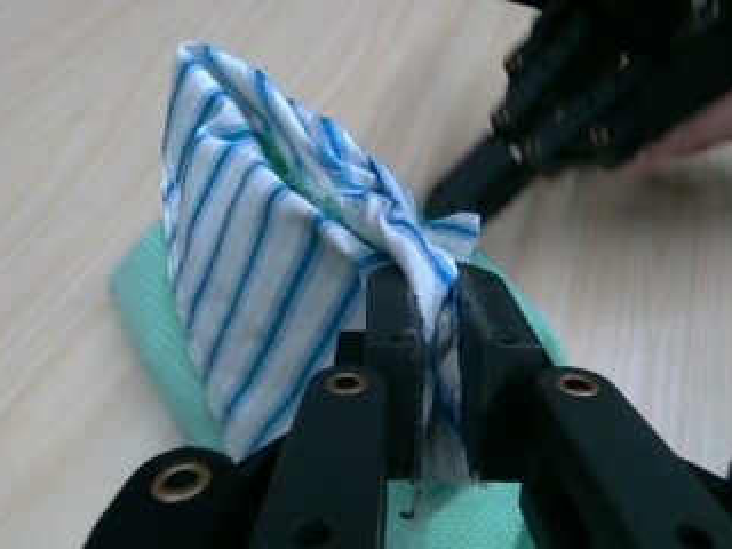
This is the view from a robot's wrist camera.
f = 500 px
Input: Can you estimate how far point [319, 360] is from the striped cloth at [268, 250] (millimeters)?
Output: 32 millimeters.
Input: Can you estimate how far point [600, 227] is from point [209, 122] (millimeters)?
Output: 189 millimeters.
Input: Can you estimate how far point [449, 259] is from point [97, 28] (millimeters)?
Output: 321 millimeters.
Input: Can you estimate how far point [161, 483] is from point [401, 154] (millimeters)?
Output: 230 millimeters.
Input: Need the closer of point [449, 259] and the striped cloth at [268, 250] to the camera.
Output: Point [449, 259].
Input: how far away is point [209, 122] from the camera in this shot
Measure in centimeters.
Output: 15.1 centimeters.
